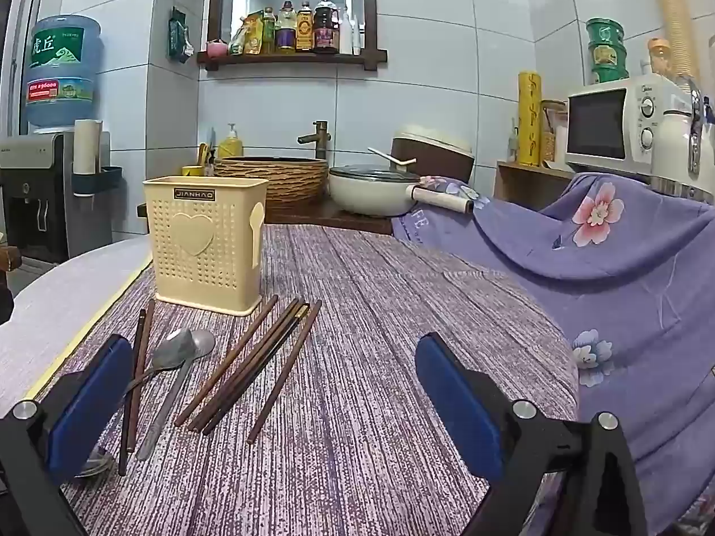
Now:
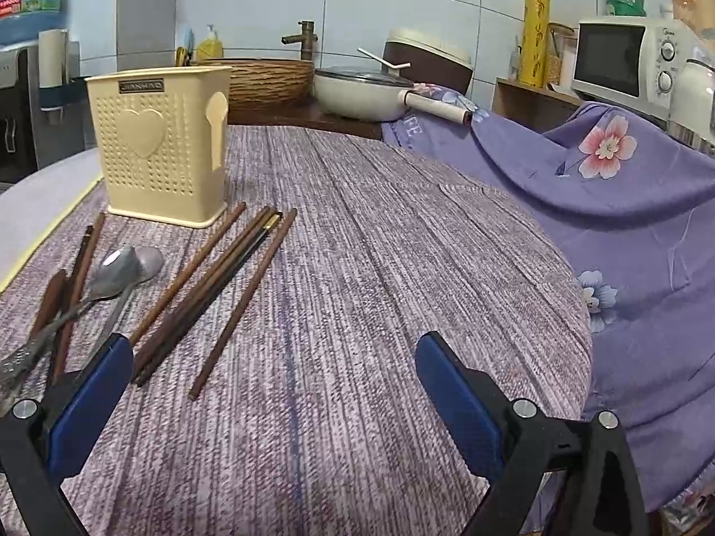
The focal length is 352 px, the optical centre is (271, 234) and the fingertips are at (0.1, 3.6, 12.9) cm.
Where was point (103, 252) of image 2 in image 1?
[158, 332]
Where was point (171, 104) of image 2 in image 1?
[220, 212]
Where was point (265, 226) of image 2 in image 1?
[296, 315]
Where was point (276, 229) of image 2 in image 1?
[305, 317]
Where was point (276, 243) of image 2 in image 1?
[306, 328]
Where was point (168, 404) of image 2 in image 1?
[231, 447]
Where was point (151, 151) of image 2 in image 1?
[201, 250]
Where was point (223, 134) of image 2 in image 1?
[260, 237]
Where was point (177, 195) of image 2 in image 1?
[221, 288]
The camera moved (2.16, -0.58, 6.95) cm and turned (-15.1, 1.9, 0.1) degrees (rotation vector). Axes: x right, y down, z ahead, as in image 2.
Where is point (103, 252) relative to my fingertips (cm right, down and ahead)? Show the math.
Match in image 1: (158, 332)
Lens distortion: too large to triangulate
Depth by eye ≈ 30.3 cm
Right of the camera ≈ -15.7 cm
Down from the camera ≈ 1.7 cm
Offset = (right, down, depth) - fingertips = (-15.7, 1.7, 30.3) - (0.1, 3.6, 12.9) = (-15.8, -1.9, 17.4) cm
Between the fingers? no
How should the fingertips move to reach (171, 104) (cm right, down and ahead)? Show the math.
Match in image 1: (220, 212)
Lens distortion: too large to triangulate
Depth by eye ≈ 28.9 cm
Right of the camera ≈ -8.9 cm
Down from the camera ≈ -11.5 cm
Offset = (right, down, depth) - fingertips = (-8.9, -11.5, 28.9) - (0.1, 3.6, 12.9) = (-9.0, -15.1, 16.0) cm
Between the fingers? no
